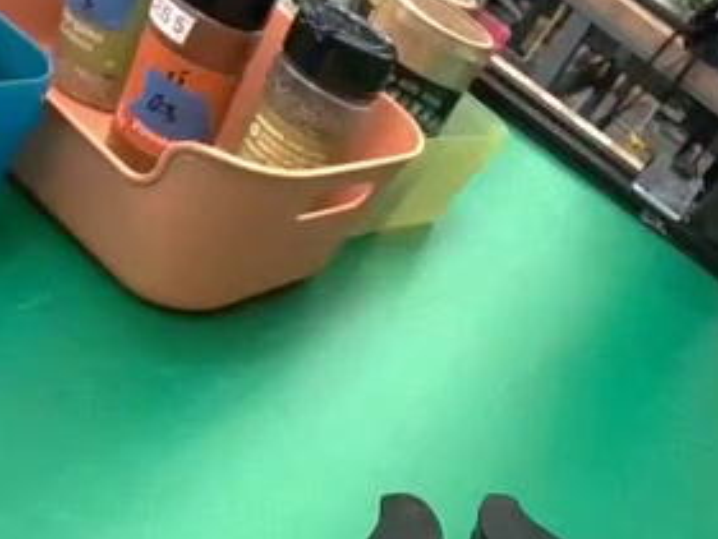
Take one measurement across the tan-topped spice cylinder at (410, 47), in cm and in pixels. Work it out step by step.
True size: about 5.8 cm
Edge pixels: (371, 20), (466, 86)
Apparent size = sqrt((466 - 371)^2 + (86 - 20)^2) = 116 px
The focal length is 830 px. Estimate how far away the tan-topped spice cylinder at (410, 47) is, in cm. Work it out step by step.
Distance = focal length * true size / apparent size = 830 * 5.8 / 116 = 41.5 cm
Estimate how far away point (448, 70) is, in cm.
41.8
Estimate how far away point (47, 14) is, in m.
0.397
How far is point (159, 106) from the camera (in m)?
0.357
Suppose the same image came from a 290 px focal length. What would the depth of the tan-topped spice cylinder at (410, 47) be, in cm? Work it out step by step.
Distance = focal length * true size / apparent size = 290 * 5.8 / 116 = 14.5 cm
